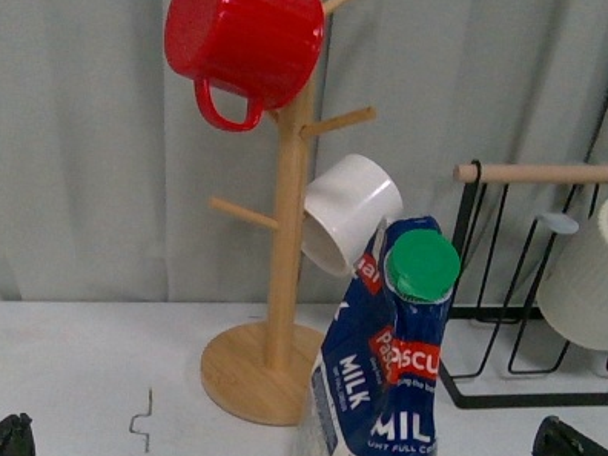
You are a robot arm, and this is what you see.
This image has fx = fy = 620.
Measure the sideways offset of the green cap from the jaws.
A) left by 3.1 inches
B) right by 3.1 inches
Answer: B
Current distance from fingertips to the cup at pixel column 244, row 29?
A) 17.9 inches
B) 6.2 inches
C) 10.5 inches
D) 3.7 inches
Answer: C
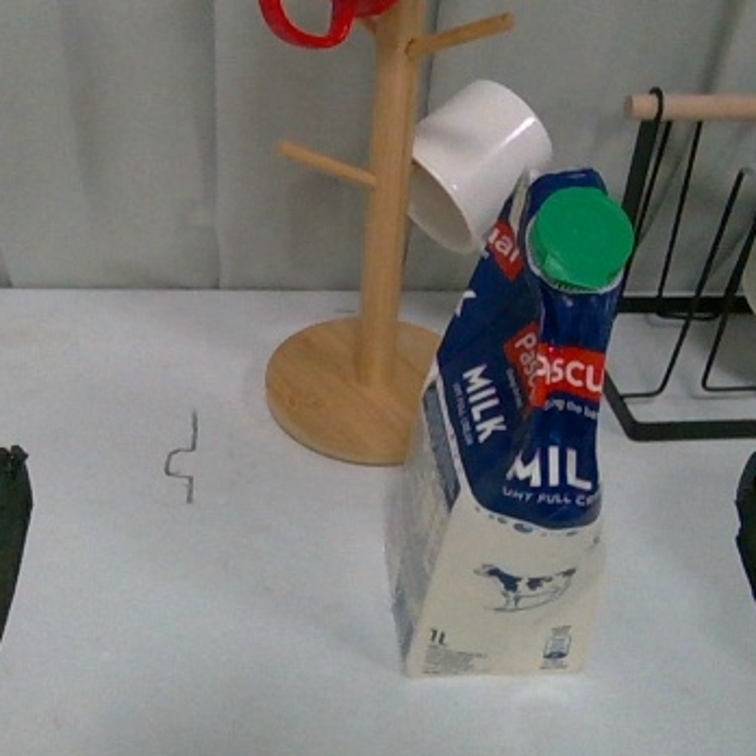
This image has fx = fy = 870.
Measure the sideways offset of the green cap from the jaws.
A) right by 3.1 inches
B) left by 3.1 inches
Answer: A
